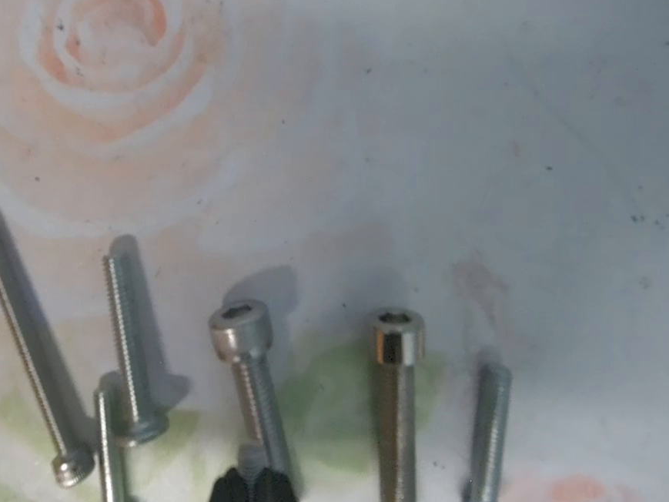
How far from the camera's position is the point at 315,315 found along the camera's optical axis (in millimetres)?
121

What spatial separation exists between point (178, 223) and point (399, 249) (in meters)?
0.050

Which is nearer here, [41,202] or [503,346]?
[41,202]

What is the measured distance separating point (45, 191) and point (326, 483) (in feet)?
0.294

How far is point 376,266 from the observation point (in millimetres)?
122

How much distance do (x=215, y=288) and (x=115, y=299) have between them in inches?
0.87

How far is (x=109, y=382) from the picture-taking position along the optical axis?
113 mm

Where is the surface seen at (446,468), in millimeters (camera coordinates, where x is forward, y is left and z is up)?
(134, -24, -47)

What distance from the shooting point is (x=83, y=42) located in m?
0.099

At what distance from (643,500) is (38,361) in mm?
147

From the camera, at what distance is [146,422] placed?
0.377ft

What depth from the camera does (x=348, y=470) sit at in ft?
0.424

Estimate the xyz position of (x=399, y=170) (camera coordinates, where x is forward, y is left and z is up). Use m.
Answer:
(0.120, -0.013, 0.017)

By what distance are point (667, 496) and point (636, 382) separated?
2.9 centimetres

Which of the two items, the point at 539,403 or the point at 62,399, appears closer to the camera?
the point at 62,399

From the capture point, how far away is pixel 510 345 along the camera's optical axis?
0.133m

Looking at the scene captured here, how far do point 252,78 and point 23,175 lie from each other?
0.054m

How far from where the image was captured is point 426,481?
0.134m

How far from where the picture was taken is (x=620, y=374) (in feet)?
0.459

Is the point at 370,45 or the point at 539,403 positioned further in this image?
the point at 539,403

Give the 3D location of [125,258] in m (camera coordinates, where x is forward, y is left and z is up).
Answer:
(0.109, 0.046, -0.002)
